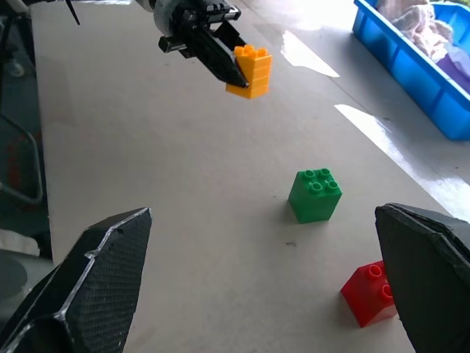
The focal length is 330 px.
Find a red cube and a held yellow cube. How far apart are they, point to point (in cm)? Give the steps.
Red cube: pixel (373, 294), depth ≈ 21.7 cm
Held yellow cube: pixel (251, 71), depth ≈ 28.4 cm
Difference in the image plane ≈ 19.0 cm
Depth difference = 28.4 - 21.7 = 6.7 cm
Straight-line distance = √(difference in the image plane² + depth difference²) = √(19.0² + 6.7²) = 20.1 cm
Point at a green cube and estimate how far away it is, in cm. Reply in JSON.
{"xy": [315, 196], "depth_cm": 26.9}
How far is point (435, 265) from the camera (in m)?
0.069
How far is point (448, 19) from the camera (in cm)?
60.2
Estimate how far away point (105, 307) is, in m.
0.069
